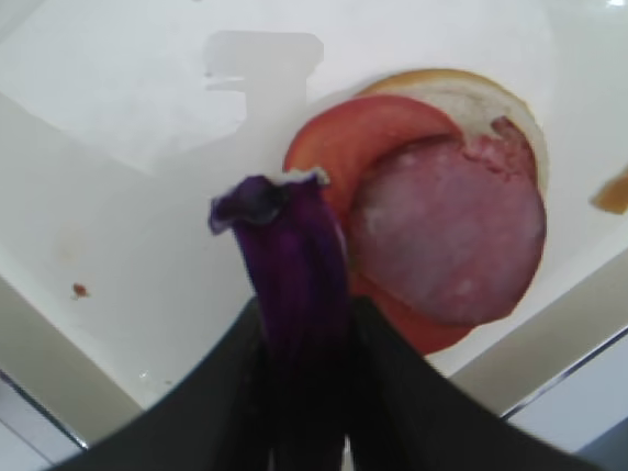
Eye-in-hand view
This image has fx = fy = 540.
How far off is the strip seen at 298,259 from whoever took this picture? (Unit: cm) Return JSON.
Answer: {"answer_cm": 10.0}
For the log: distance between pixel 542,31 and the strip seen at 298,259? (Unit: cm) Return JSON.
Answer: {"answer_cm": 13.8}
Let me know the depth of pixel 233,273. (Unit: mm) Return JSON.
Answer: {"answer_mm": 203}
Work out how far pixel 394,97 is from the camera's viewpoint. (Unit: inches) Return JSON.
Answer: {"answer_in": 6.5}
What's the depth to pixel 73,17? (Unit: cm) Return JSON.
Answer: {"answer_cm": 17.1}
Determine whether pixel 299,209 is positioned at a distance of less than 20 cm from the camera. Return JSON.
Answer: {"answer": true}
